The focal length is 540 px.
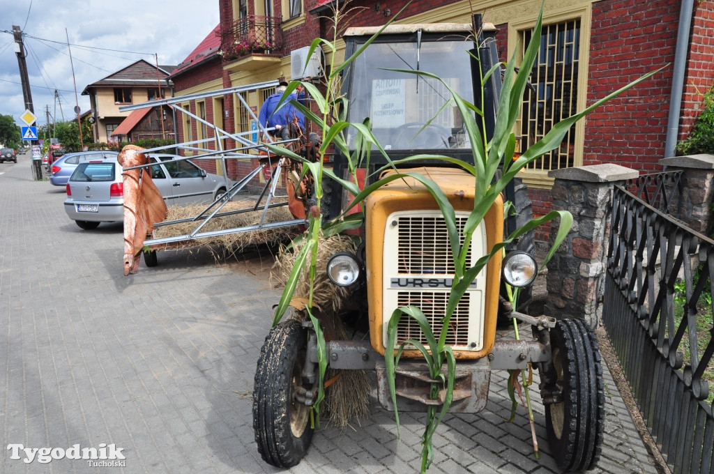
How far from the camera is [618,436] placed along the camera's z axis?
11.2 ft

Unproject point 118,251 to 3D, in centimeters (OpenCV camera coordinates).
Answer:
(-421, 25, 952)

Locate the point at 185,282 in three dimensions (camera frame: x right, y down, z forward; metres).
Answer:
(-2.34, 0.62, 7.36)

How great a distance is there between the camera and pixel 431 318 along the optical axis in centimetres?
276

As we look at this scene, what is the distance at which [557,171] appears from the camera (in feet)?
16.4

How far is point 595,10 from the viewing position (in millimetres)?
7090

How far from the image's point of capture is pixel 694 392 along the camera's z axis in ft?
8.95

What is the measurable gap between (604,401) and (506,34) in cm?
706

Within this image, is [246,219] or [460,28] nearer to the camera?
[460,28]

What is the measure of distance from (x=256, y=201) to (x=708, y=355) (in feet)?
23.5

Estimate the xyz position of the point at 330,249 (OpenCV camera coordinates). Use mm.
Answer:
(-167, 76, 3346)

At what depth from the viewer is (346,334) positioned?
3.58m

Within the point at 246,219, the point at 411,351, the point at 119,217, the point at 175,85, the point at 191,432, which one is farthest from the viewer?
the point at 175,85

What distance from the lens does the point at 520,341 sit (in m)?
2.96

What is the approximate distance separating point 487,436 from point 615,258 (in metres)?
2.21

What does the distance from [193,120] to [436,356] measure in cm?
2332

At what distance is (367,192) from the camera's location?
2.59 metres

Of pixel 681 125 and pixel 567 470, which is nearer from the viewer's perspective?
pixel 567 470

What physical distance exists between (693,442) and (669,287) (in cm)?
92

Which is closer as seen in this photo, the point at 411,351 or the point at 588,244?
the point at 411,351

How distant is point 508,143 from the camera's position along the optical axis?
243 centimetres

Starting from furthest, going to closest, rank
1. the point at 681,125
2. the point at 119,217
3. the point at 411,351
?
the point at 119,217
the point at 681,125
the point at 411,351

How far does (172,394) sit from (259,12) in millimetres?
15730
